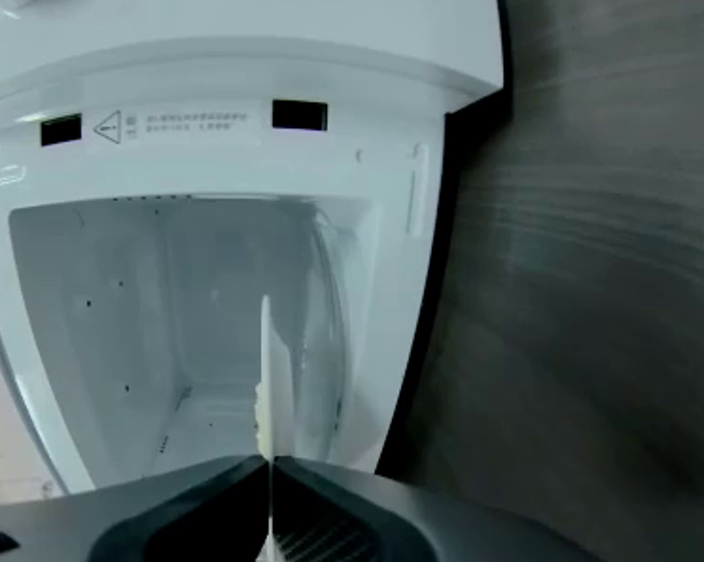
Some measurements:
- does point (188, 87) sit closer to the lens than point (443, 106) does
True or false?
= true
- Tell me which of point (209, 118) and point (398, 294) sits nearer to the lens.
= point (209, 118)
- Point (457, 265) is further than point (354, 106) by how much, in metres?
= 0.047
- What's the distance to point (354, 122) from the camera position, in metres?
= 0.116
